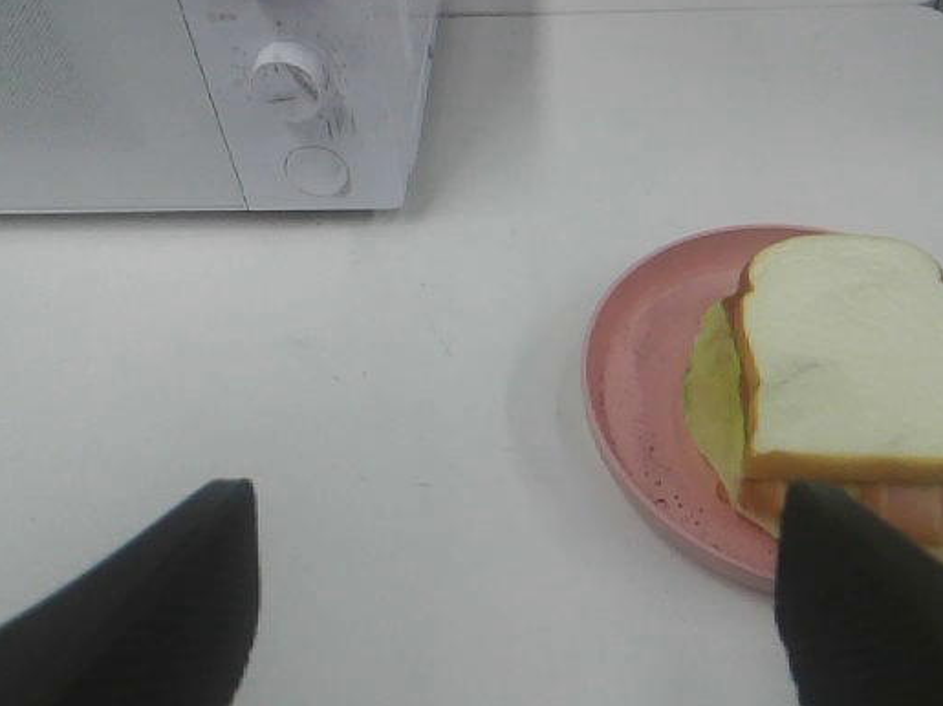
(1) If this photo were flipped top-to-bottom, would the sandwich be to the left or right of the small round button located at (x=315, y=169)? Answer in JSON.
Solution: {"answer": "right"}
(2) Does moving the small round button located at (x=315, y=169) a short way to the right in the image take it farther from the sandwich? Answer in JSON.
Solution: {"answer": "no"}
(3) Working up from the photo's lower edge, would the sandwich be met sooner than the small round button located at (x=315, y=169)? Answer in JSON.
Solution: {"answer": "yes"}
